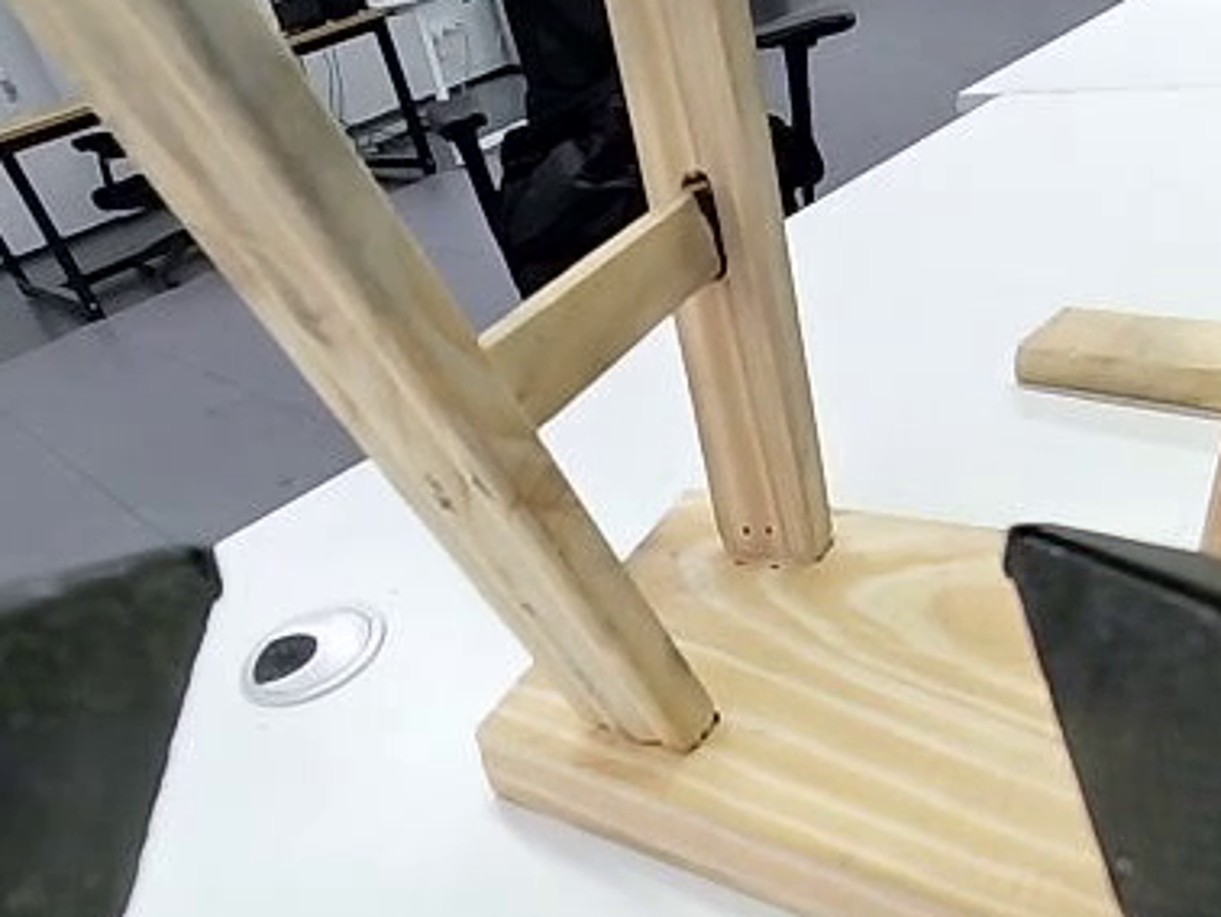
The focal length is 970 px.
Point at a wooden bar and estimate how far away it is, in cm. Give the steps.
Location: (625, 288)
Opposite edges: (579, 263), (638, 340)
Apparent size = sqrt((638 - 579)**2 + (340 - 263)**2) = 97 px
Physical size ~ 2.4 cm
Depth = focal length * physical size / apparent size = 970 * 2.4 / 97 = 24.0 cm
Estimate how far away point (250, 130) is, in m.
0.159
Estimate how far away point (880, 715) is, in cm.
25.5
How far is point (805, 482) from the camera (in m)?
0.295
